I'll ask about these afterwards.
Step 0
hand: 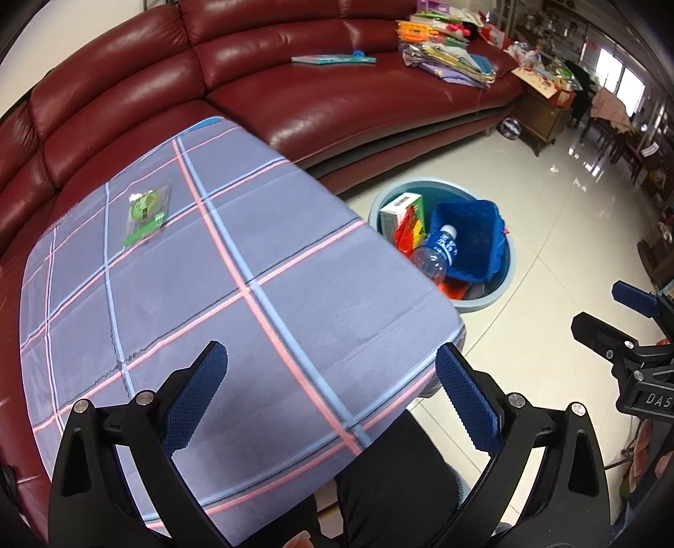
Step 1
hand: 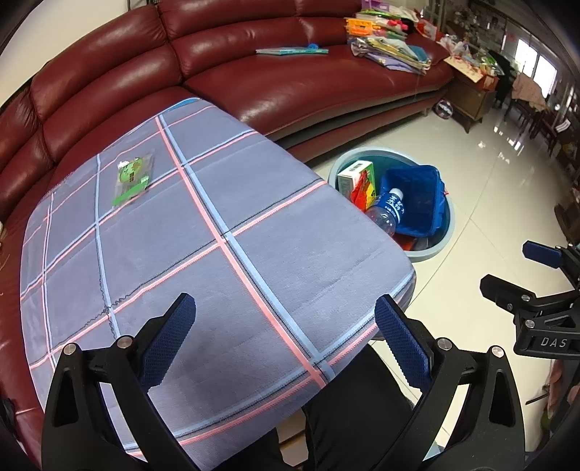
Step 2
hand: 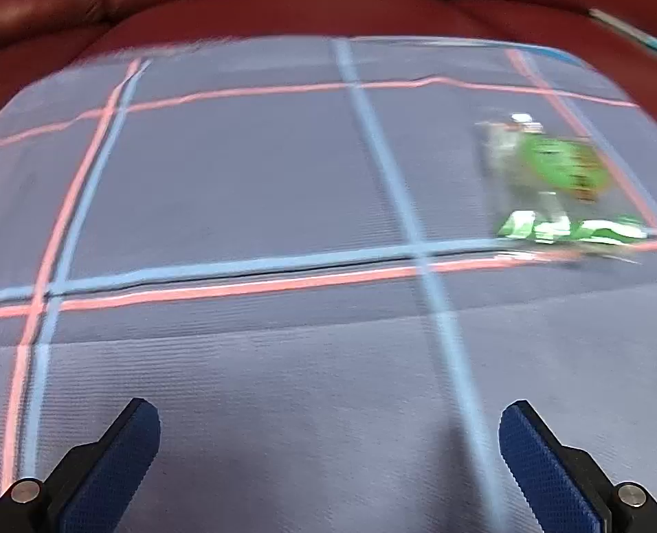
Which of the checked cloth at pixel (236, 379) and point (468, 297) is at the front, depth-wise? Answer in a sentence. Pretty sure it's the checked cloth at pixel (236, 379).
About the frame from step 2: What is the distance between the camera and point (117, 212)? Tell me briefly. About 0.199 metres from the camera.
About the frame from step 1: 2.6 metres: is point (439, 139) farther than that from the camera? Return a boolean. false
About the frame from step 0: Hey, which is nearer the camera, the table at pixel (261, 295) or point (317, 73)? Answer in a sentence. It looks like the table at pixel (261, 295) is nearer.
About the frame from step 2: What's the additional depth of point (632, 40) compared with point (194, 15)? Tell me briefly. By about 0.092 metres.
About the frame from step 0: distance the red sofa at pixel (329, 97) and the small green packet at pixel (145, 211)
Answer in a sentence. I get 0.561 metres.
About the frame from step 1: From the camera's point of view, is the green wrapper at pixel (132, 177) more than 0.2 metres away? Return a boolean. true
